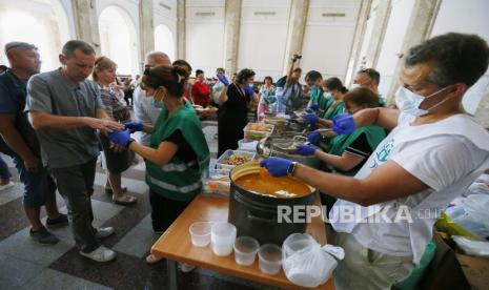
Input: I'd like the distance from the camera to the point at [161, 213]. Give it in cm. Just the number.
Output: 174.2
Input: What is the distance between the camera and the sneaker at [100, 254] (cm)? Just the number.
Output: 194.8
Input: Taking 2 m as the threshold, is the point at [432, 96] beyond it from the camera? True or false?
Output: false
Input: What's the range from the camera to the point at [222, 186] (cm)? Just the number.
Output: 155.6
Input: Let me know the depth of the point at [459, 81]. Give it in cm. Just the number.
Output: 94.5
